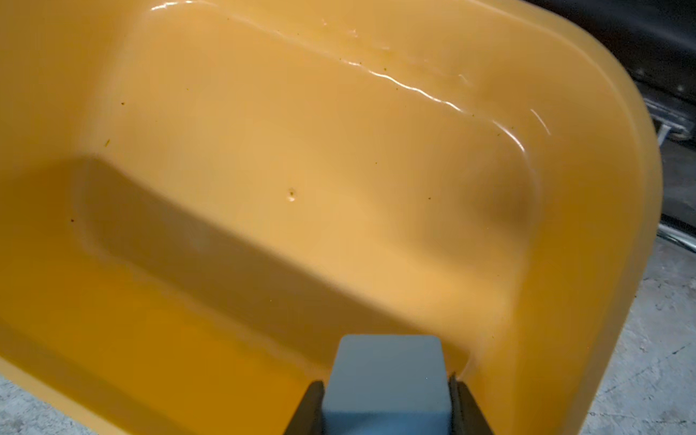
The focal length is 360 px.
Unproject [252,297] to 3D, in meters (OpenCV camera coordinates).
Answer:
(-0.045, 0.035, 0.182)

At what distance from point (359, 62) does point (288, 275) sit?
99 millimetres

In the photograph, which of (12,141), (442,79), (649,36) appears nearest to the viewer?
(649,36)

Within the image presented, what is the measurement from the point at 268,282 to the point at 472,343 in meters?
0.098

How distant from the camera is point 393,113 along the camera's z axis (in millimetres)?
165

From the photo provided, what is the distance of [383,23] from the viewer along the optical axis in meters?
0.131

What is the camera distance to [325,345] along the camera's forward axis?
0.175 metres

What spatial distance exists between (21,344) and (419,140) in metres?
0.164

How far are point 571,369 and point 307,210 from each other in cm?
12.0

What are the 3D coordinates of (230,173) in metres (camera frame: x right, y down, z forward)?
(-0.057, -0.021, 0.183)

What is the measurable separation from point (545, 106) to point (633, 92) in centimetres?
3.2

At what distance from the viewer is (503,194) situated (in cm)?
15.5

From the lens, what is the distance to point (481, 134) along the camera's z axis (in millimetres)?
156

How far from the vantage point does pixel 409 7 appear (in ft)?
0.379

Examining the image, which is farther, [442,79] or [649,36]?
[442,79]

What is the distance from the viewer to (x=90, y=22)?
0.571ft

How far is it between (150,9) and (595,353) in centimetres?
23.1

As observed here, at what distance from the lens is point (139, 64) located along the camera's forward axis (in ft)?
0.629

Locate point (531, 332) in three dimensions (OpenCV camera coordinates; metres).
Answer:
(0.069, 0.040, 0.131)

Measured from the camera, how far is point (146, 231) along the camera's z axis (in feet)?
0.633

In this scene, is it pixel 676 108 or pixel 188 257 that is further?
pixel 188 257

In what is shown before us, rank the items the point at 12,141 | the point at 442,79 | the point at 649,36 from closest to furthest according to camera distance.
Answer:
the point at 649,36, the point at 442,79, the point at 12,141
